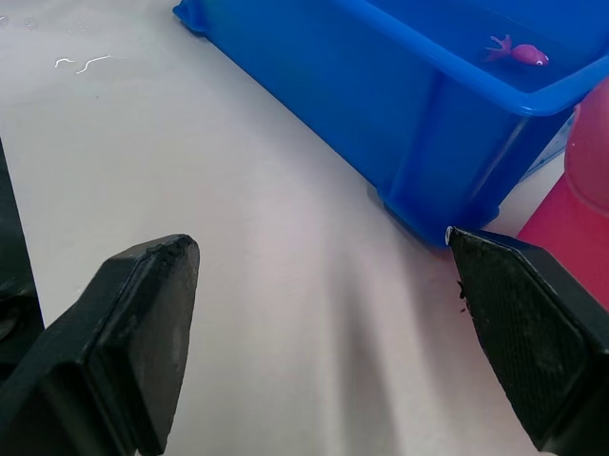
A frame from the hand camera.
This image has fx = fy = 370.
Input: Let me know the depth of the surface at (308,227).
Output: 197 mm.
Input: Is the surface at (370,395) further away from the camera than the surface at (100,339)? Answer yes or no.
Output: Yes.
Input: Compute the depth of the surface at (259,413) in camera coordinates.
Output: 136 mm.
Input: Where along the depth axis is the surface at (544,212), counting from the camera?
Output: 120 mm.
